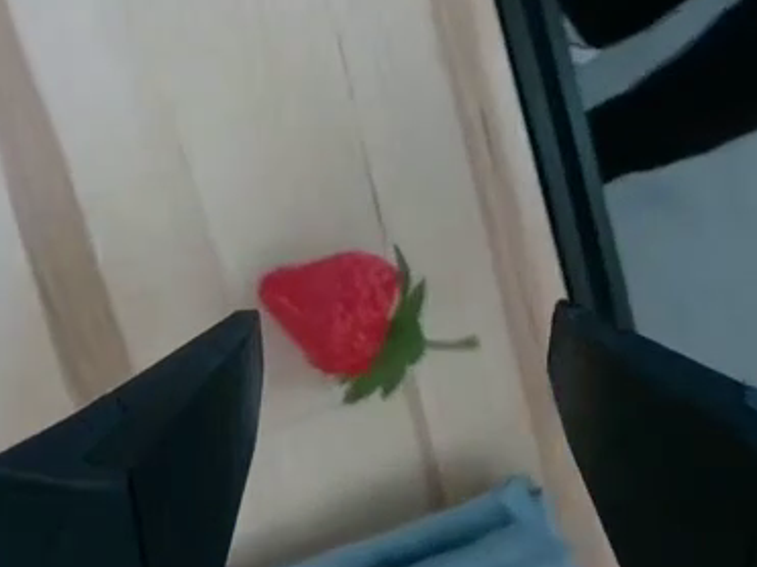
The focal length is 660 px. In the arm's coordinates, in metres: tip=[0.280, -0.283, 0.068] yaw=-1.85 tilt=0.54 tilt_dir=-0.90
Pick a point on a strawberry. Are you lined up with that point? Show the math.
Strawberry: pixel (345, 302)
Spot straight below the gripper: (305, 315)
Error right in the picture ≈ 0.009 m
Error up in the picture ≈ 0.002 m
Picture right, in the arm's axes = (cos(yaw), sin(yaw)) = (cos(-1.85), sin(-1.85)) = (-0.276, -0.961)
Picture up, in the arm's axes = (-sin(yaw), cos(yaw)) = (0.961, -0.276)
Move = error right × picture right + error up × picture up = 0.009 × (-0.276, -0.961) + 0.002 × (0.961, -0.276) = (-0.001, -0.009) m
New position = tip + move = (0.280, -0.283) + (-0.001, -0.009) = (0.279, -0.292) m
Length of the move = √((-0.001)² + (-0.009)²) = 0.009 m
Lined up (within 0.02 m)? 0.009 < 0.02, so yes
